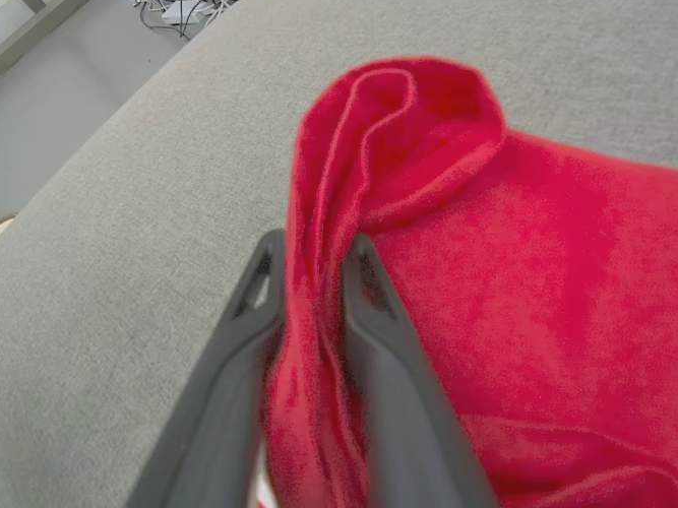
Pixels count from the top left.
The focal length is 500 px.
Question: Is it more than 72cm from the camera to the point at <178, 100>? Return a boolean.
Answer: false

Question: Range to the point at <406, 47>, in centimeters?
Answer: I'd estimate 29.5cm.

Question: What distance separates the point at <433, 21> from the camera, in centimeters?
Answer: The point at <433, 21> sits about 30.5cm away.

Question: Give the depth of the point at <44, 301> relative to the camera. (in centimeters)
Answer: Somewhere near 27.3cm.

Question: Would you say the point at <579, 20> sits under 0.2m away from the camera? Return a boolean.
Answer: false

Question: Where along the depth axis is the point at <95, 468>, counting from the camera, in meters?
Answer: Estimated at 0.197m.

